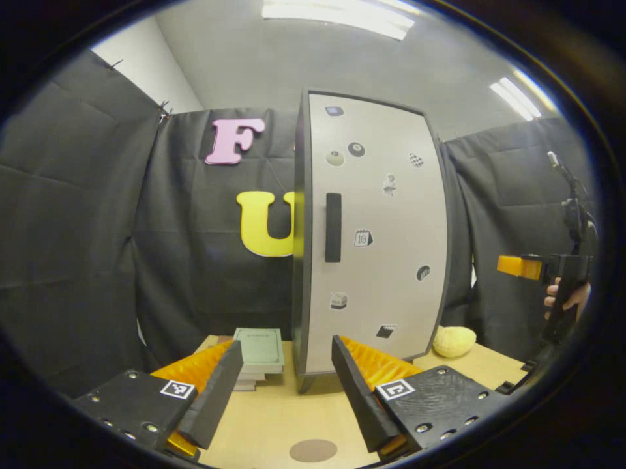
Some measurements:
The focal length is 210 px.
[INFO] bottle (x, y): not visible
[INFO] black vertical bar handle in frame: true
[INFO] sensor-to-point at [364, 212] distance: 45.1 cm
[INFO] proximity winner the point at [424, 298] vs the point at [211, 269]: the point at [424, 298]
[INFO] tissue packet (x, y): not in this picture
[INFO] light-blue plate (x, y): not in this picture
